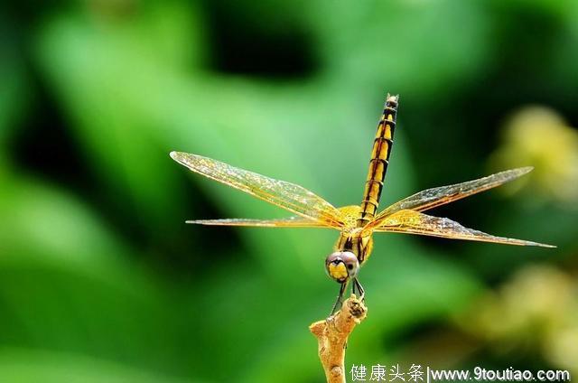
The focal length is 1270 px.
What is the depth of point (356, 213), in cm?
20.8
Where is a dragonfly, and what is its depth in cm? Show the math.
Pixel: (357, 216)
Edge pixels: (172, 156), (552, 246)
Size in the image = √((552 − 172)² + (246 − 156)²) = 391 px
Actual size ≈ 6.4 cm
Depth = focal length × actual size ÷ size in the image = 1270 × 6.4 ÷ 391 = 20.8 cm
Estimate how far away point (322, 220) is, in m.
0.208
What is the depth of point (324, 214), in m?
0.211
